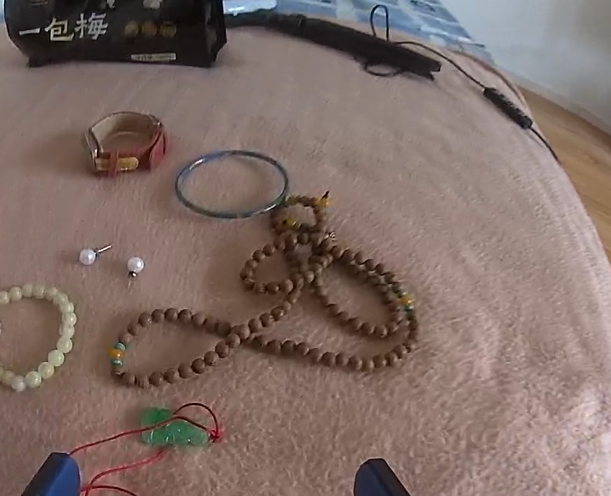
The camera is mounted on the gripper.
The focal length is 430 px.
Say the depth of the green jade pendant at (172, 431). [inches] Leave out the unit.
6.3

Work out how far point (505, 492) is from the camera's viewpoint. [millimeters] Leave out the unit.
166

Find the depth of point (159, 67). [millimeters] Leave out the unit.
392

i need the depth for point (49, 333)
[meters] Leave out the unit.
0.180

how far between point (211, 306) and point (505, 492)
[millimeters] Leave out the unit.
174

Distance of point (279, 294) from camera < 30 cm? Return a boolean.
true

